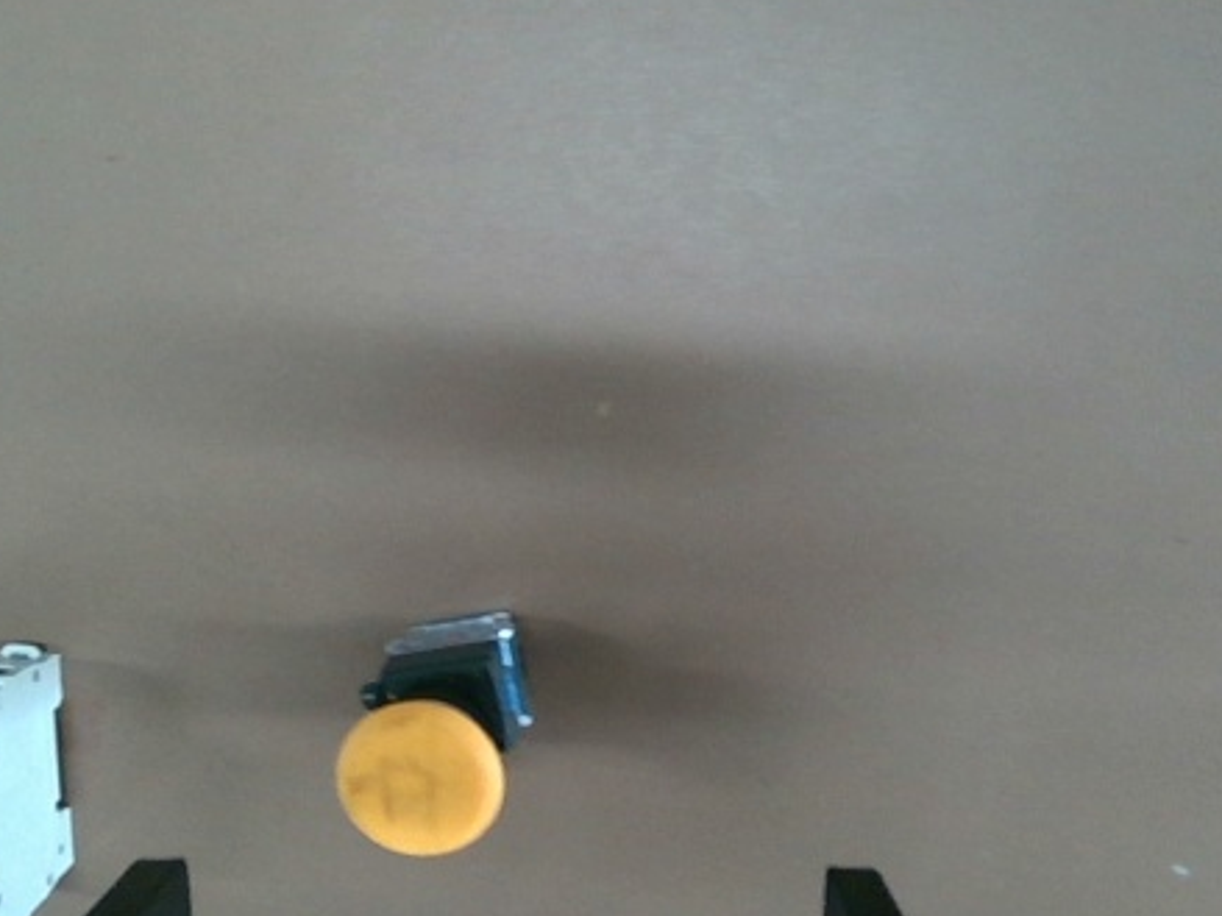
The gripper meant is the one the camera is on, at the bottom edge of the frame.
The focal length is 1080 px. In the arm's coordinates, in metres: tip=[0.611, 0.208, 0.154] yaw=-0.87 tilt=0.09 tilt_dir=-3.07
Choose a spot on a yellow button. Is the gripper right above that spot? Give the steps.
Yellow button: at (418, 769)
Going straight down, the gripper lands at: (575, 603)
Offset right in the image: about -0.032 m
Offset up in the image: about -0.018 m
Image right, in the arm's axes = (cos(yaw), sin(yaw)) = (cos(-0.87), sin(-0.87)) = (0.645, -0.764)
Image up, in the arm's axes = (-sin(yaw), cos(yaw)) = (0.764, 0.645)
Move = offset right * image right + offset up * image up = -0.032 * (0.645, -0.764) + (-0.018) * (0.764, 0.645) = (-0.034, 0.013) m
New position = tip + move = (0.611, 0.208) + (-0.034, 0.013) = (0.577, 0.221) m
Length of the move = sqrt((-0.034)^2 + 0.013^2) = 0.036 m
Lined up (within 0.02 m)? 0.036 >= 0.02, so no
